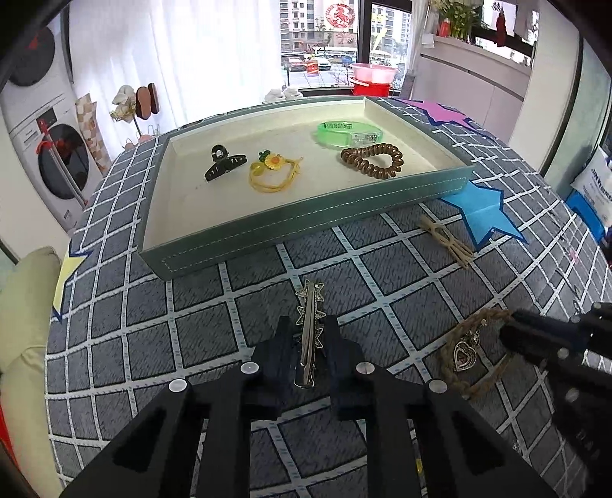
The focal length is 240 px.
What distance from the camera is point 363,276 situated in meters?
0.147

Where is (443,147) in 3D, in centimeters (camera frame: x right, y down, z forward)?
(14.7, -12.4, 20.4)

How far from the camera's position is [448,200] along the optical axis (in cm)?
19.3

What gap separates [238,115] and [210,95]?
1556 millimetres

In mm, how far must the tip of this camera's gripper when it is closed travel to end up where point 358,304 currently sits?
32

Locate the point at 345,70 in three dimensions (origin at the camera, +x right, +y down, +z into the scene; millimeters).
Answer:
(326, -1654, 1528)

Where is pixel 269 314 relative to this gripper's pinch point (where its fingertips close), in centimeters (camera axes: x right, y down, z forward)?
(-2.3, -0.4, 0.3)

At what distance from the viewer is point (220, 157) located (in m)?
0.205

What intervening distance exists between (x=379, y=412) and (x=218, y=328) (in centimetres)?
10.2

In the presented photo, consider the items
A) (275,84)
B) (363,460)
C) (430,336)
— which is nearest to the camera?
(363,460)

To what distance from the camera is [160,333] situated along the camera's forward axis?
125 millimetres

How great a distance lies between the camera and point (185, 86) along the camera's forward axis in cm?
113.9

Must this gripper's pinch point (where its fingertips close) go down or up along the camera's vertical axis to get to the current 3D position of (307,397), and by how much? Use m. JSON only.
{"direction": "down", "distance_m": 0.034}

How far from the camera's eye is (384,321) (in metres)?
0.129

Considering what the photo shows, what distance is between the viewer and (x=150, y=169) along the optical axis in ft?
0.811

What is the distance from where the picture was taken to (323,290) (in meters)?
0.142

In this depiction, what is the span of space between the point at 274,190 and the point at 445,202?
15.7 cm

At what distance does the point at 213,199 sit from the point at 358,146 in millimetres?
150

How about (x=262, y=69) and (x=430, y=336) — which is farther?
(x=262, y=69)

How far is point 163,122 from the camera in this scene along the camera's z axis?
128.2cm

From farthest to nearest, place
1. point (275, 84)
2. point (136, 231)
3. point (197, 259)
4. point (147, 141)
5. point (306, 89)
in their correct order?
1. point (306, 89)
2. point (275, 84)
3. point (147, 141)
4. point (136, 231)
5. point (197, 259)

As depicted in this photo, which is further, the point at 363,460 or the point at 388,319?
the point at 388,319

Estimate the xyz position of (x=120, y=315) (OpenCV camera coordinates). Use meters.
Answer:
(-0.139, 0.040, 0.130)

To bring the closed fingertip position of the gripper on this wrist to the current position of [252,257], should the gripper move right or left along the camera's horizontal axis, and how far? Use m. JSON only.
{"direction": "left", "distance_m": 0.038}

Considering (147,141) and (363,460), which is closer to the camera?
(363,460)

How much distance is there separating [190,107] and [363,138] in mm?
1719

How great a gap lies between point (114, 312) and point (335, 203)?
0.600ft
